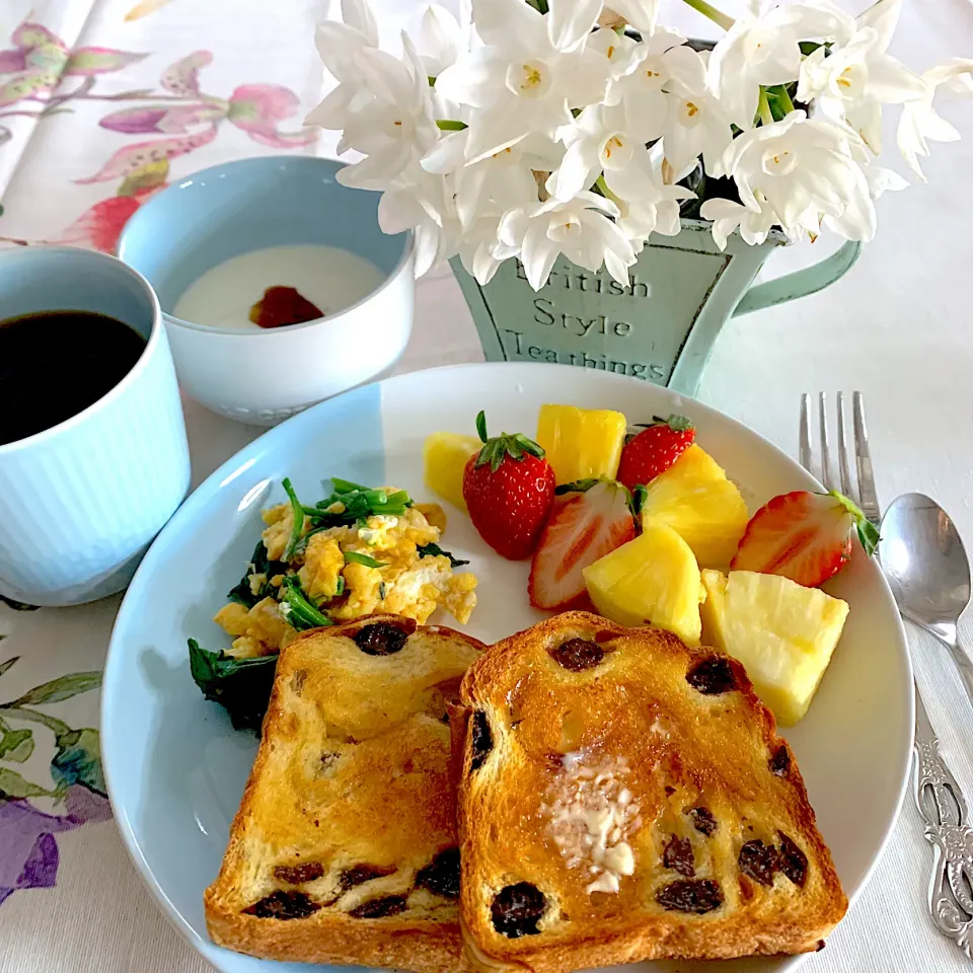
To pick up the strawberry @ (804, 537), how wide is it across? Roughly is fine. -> 3 centimeters
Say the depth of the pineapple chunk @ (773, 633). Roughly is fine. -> 42 centimeters
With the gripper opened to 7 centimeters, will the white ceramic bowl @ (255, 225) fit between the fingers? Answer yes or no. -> No
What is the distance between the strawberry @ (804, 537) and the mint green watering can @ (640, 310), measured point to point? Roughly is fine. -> 10 centimeters
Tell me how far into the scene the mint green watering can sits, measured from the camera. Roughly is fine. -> 47 centimeters
